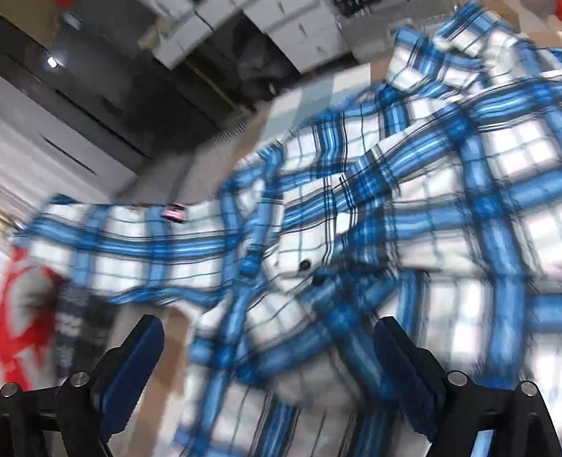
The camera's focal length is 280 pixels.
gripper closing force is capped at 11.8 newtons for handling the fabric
What depth would a depth sensor at the camera report for point [137, 11]?
approximately 122.7 centimeters
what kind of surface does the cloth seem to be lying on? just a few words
a light brown, wood-like surface
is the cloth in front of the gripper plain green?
no, it's plaid
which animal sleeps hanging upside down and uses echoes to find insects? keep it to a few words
a bat
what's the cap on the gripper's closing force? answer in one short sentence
the closing force is capped at 11.8 newtons.
Can you tell me which is farther away, the shirt at [422, 214] or point [266, 72]?
point [266, 72]
How far off is point [412, 94] from whoever took this picture?
approximately 23.6 centimeters
Let me know the depth of point [28, 270].
approximately 24.8 centimeters
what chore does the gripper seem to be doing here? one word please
folding
